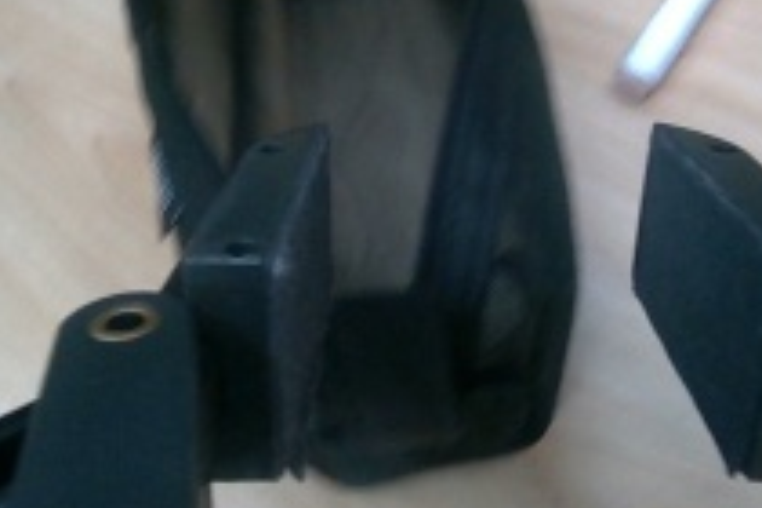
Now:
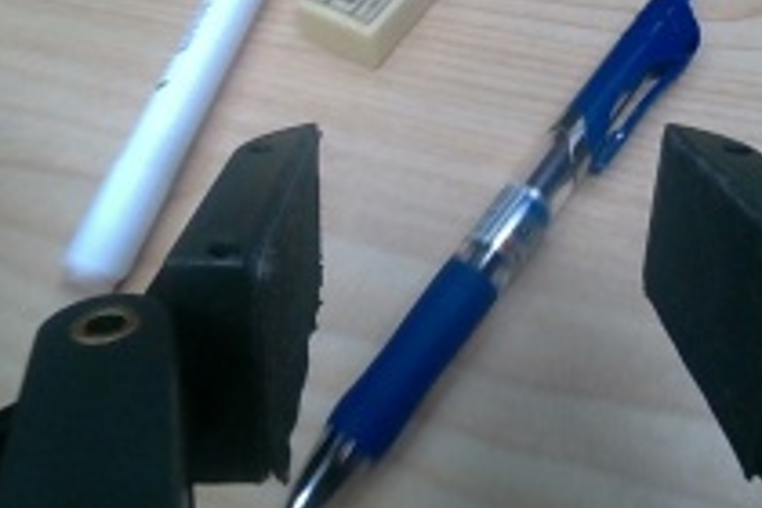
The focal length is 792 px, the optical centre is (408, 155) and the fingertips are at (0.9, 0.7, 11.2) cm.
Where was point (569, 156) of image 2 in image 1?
out of view
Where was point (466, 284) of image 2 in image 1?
out of view
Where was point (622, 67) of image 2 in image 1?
out of view
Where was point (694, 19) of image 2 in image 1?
out of view
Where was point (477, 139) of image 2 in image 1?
out of view
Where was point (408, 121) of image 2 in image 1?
out of view
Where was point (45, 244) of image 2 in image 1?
[597, 62]
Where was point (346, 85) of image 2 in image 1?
out of view
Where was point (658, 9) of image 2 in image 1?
out of view
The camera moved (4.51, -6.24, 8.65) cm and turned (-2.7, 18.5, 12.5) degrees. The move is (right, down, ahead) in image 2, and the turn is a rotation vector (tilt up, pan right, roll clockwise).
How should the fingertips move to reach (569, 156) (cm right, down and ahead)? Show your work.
Match in image 1: out of view, so can't triangulate
Depth ≈ 16.0 cm
Right of the camera = (x − centre x) × depth ÷ focal length = (569 − 408) × 16.0 ÷ 792 = 3.3 cm
Down from the camera = (y − centre y) × depth ÷ focal length = (156 − 155) × 16.0 ÷ 792 = 0.0 cm
Offset = (right, down, depth) − fingertips = (3.3, 0.0, 16.0) − (0.9, 0.7, 11.2) = (2.4, -0.7, 4.8) cm
Between the fingers? no
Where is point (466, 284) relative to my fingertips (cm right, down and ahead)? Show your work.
Match in image 1: out of view, so can't triangulate
Depth ≈ 14.5 cm
Right of the camera = (x − centre x) × depth ÷ focal length = (466 − 408) × 14.5 ÷ 792 = 1.1 cm
Down from the camera = (y − centre y) × depth ÷ focal length = (284 − 155) × 14.5 ÷ 792 = 2.4 cm
Offset = (right, down, depth) − fingertips = (1.1, 2.4, 14.5) − (0.9, 0.7, 11.2) = (0.2, 1.7, 3.3) cm
Between the fingers? no
